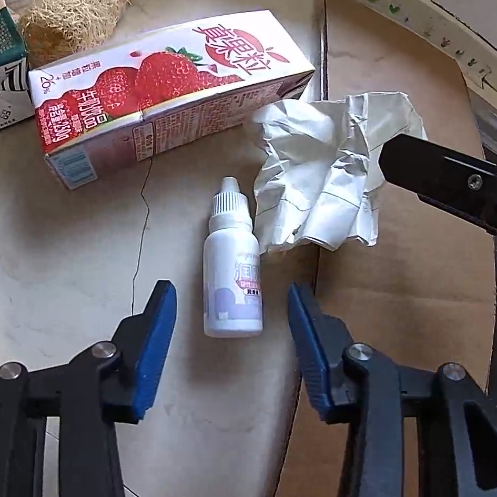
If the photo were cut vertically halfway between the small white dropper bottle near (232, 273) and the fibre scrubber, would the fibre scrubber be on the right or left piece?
Left
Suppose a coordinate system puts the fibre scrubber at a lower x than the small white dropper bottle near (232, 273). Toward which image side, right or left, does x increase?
Right
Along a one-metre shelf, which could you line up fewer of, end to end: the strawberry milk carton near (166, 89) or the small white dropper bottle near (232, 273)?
The strawberry milk carton
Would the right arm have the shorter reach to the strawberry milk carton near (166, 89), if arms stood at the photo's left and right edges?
No
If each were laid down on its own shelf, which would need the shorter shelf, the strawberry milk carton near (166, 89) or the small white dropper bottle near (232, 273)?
The small white dropper bottle
